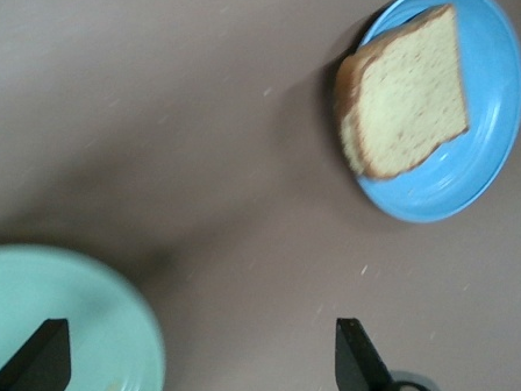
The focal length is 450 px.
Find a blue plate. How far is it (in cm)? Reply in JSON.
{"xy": [432, 192], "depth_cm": 41.1}
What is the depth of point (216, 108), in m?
0.327
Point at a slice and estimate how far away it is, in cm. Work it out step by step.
Location: (400, 102)
Opposite edges: (392, 31), (408, 170)
Size in pixels = sqrt((408 - 392)**2 + (170 - 31)**2) = 140 px
Physical size ~ 10.9 cm
Depth = focal length * physical size / size in pixels = 450 * 10.9 / 140 = 35.0 cm
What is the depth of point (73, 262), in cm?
28.3
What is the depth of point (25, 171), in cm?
28.1
